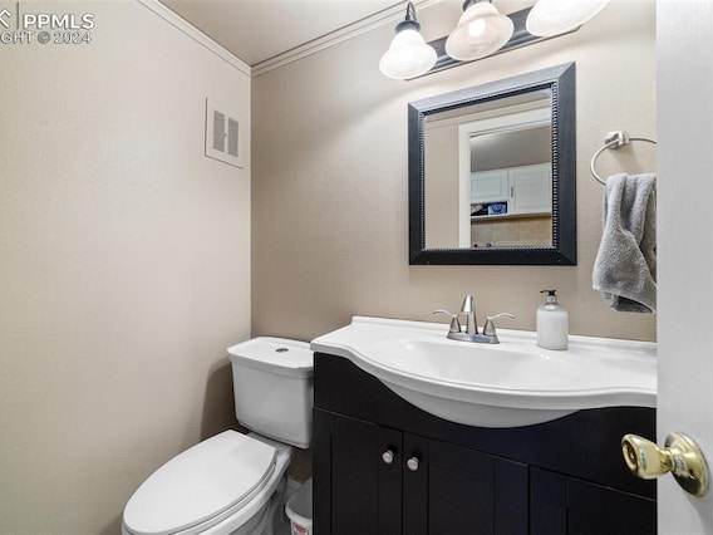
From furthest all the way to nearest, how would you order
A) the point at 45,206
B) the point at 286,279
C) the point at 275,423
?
the point at 286,279
the point at 275,423
the point at 45,206

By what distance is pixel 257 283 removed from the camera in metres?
1.66

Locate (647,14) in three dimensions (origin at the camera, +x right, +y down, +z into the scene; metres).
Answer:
(0.82, -0.72, 0.95)

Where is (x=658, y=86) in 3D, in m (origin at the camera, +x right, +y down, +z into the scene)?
(0.39, -0.24, 0.43)

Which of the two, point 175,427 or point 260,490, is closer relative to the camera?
point 260,490

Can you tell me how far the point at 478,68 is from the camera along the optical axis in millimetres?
1165

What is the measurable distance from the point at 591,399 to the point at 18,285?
151 centimetres

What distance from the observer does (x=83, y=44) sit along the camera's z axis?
1.01 meters

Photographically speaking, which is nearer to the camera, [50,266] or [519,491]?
[519,491]

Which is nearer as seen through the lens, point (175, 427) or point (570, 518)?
point (570, 518)

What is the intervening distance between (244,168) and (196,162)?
0.95ft

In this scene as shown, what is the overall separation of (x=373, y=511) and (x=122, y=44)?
179 cm

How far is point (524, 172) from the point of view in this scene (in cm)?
111

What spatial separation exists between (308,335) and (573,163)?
48.1 inches

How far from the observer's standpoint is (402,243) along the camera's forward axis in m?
1.29

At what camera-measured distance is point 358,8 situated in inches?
50.2

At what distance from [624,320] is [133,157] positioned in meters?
1.74

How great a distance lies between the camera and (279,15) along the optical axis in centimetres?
130

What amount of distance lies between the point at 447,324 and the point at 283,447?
819 mm

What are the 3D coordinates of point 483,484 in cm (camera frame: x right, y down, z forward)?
(30, 51, 76)

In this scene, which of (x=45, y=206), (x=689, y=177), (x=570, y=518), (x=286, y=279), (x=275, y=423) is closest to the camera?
(x=689, y=177)

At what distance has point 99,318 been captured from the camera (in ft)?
3.48

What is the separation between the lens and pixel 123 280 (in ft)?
3.69
